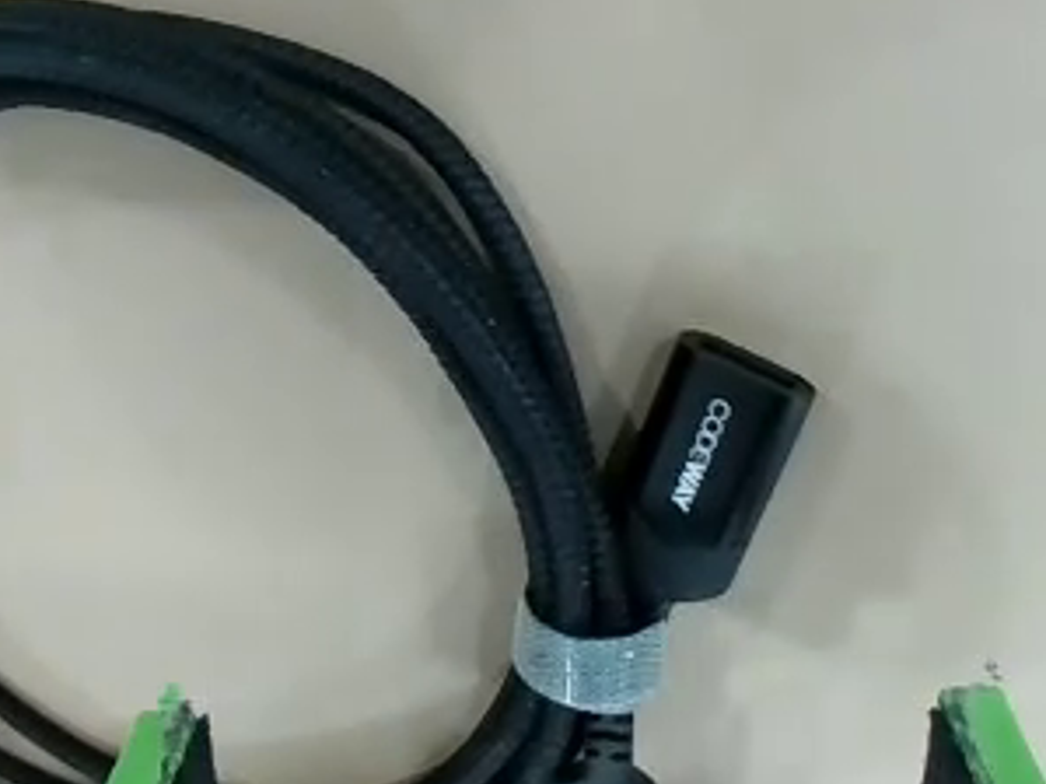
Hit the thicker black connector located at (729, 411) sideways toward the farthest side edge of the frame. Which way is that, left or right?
left
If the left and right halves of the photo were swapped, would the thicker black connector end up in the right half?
no
